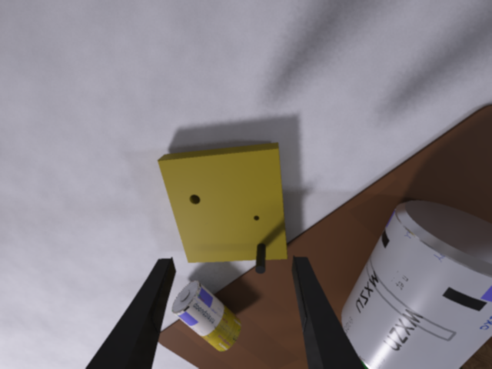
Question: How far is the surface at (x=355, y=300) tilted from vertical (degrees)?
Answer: 6

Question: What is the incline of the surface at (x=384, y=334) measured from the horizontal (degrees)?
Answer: 50

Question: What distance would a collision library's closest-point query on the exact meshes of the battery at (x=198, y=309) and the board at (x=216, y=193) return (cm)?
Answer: 2.8

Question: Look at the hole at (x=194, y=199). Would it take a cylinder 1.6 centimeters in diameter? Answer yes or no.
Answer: No.

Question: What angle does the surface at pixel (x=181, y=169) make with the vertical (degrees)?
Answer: 90

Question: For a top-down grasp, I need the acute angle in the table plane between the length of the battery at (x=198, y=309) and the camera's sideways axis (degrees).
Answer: 51

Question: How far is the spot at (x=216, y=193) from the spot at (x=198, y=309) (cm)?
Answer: 10.9

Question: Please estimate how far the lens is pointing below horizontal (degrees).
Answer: 64

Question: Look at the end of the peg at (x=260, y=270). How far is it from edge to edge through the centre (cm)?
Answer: 0.7

